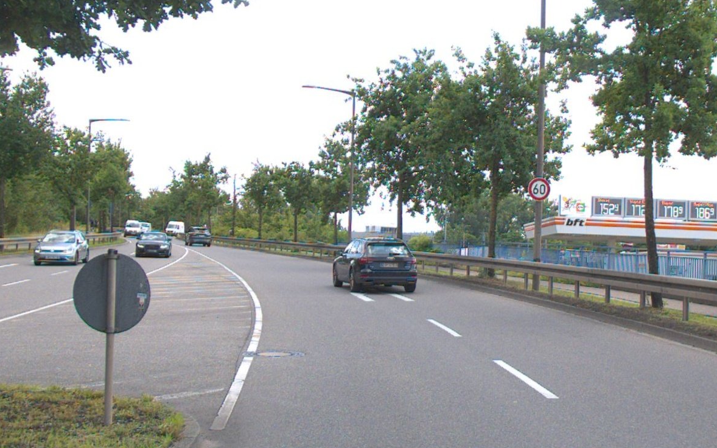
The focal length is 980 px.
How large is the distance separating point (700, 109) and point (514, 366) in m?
9.75

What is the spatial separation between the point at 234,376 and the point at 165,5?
15.6 feet

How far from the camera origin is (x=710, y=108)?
61.3ft

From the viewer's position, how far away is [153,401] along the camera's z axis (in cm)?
892

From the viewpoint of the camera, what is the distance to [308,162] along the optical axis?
6798 centimetres

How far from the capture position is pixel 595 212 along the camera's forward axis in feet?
166

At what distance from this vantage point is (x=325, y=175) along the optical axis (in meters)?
56.1

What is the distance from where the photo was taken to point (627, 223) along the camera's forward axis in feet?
165

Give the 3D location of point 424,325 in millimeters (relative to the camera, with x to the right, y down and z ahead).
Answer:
(1208, 1765, 17877)

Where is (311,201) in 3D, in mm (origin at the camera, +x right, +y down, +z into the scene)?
(-3258, -1539, 69999)

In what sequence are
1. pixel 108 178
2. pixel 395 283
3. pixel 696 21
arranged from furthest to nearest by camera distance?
1. pixel 108 178
2. pixel 395 283
3. pixel 696 21

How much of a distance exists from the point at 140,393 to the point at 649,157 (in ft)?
36.9

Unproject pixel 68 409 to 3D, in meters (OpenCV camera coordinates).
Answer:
(-2.47, 1.52, 8.52)

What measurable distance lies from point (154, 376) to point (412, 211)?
35459mm

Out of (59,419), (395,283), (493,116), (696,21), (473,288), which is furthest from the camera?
(493,116)

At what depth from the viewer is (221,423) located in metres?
8.78

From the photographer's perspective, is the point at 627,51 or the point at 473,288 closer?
the point at 627,51

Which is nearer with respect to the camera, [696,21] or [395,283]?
[696,21]

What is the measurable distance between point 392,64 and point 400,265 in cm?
1877

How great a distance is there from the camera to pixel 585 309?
65.1 feet

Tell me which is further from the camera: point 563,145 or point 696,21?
point 563,145

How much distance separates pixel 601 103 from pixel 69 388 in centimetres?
1185

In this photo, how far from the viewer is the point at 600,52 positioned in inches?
764
